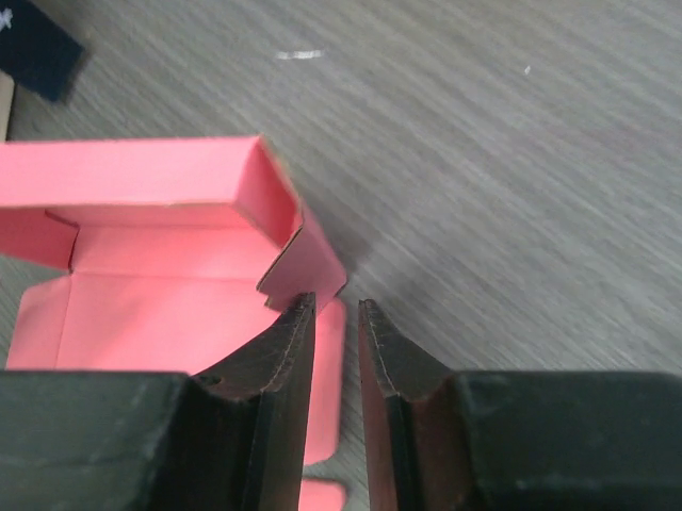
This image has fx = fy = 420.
- lateral offset of the paper box near (185, 240) from the gripper fingers, in inches? Digits only. Count right as positive.
= -2.8
- how far ahead of the gripper tips is the paper box near (185, 240) along its axis
Use inches. Digits only.
= 1.9
